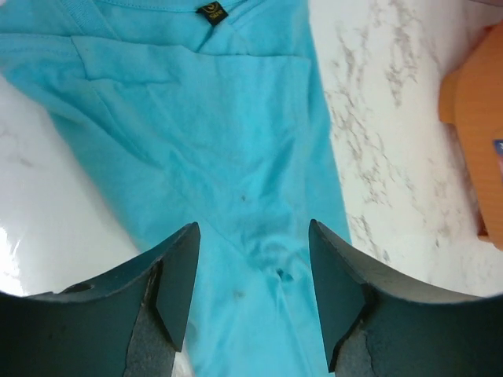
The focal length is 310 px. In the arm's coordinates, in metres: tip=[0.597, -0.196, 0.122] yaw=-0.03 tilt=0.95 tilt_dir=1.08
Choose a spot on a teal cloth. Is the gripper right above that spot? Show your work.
Teal cloth: pixel (194, 121)
Spot straight below the gripper: (184, 207)
Offset right in the picture ≈ 0.007 m
Offset up in the picture ≈ 0.064 m
Picture right, in the arm's axes = (cos(yaw), sin(yaw)) = (cos(-0.03), sin(-0.03)) = (1.000, -0.030)
Picture up, in the arm's axes = (-sin(yaw), cos(yaw)) = (0.030, 1.000)
Move = offset right × picture right + offset up × picture up = 0.007 × (1.000, -0.030) + 0.064 × (0.030, 1.000) = (0.009, 0.064) m
Goal = tip + move = (0.597, -0.196) + (0.009, 0.064) = (0.606, -0.132) m
Length of the move = √(0.009² + 0.064²) = 0.065 m
Lined up (within 0.02 m)? 0.065 ≥ 0.02, so no
